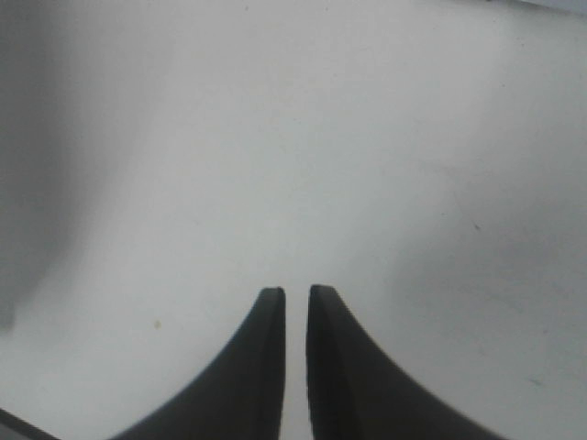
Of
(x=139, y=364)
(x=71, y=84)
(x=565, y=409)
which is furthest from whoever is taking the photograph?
(x=71, y=84)

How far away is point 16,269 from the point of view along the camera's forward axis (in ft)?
0.962

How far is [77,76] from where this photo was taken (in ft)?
0.968

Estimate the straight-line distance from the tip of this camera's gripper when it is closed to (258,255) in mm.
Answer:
144

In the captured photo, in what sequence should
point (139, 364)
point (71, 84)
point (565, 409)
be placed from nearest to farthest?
1. point (565, 409)
2. point (139, 364)
3. point (71, 84)

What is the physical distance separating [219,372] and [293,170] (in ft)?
0.628

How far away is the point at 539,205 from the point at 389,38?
0.120 m

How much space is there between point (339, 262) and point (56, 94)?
21.0cm

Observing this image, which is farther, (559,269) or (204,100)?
(204,100)

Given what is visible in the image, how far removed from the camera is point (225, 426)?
0.202ft

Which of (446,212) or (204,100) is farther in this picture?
(204,100)

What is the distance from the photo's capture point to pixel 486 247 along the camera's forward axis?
241mm

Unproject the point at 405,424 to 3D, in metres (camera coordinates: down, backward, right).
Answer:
(0.030, -0.062, 0.015)

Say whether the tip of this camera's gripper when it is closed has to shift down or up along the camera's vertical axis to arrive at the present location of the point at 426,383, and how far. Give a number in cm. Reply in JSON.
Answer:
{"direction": "down", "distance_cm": 6.4}

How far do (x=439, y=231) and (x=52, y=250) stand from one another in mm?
233

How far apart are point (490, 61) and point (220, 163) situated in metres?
0.159

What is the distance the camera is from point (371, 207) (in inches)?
9.96

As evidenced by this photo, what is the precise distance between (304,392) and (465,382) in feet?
0.277

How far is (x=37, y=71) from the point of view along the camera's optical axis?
0.301m

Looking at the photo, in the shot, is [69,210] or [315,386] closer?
[315,386]

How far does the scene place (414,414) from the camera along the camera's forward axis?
6.5cm

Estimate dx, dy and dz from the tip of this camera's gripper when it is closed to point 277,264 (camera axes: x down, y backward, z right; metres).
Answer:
(0.004, -0.140, -0.009)

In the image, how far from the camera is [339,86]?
0.858ft

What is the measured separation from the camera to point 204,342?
26.6 cm

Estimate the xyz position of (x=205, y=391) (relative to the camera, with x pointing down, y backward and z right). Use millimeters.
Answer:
(29, -72, -14)

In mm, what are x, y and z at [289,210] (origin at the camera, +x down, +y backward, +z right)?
(5, -261, -2)

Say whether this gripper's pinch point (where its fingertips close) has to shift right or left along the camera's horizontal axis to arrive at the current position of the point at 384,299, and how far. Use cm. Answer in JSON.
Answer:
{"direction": "right", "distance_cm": 4.9}
